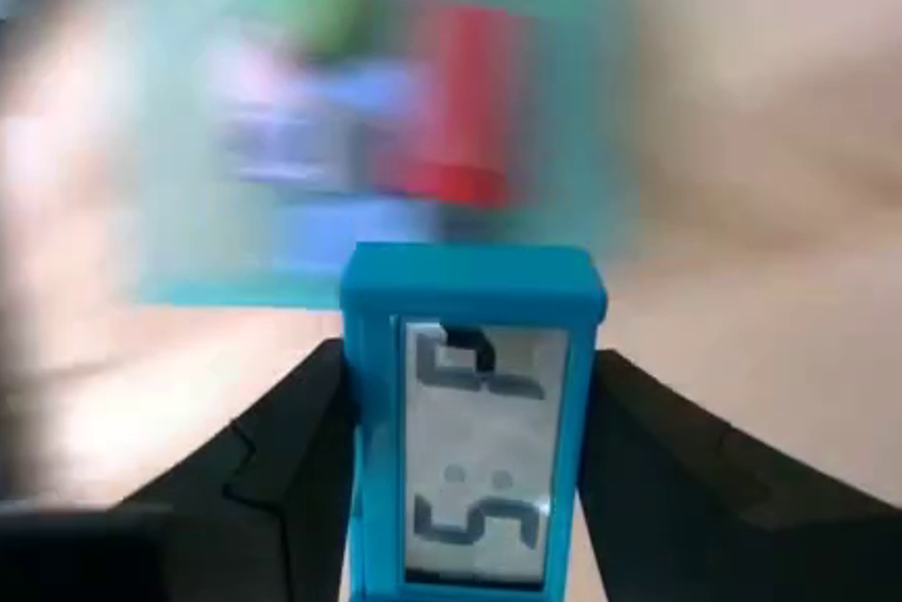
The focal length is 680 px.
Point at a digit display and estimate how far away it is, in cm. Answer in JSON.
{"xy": [482, 371], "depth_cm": 9.3}
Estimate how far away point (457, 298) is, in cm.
8.9
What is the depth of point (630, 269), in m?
0.198
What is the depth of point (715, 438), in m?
0.072
